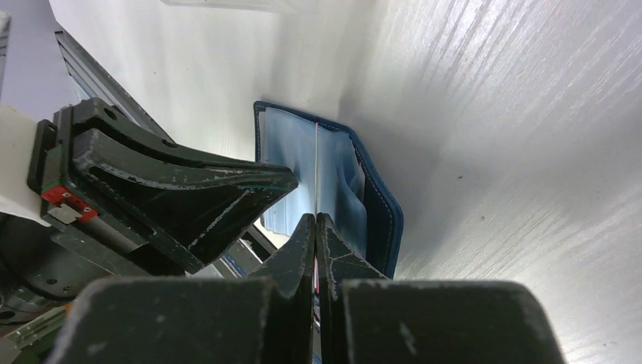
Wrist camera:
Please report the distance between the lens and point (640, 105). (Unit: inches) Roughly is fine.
4 inches
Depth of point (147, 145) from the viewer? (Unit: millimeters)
166 millimeters
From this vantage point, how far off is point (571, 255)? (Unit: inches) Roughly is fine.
5 inches
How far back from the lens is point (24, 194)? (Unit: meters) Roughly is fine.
0.12 meters
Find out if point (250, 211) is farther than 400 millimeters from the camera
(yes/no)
no
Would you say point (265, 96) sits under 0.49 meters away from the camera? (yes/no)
yes
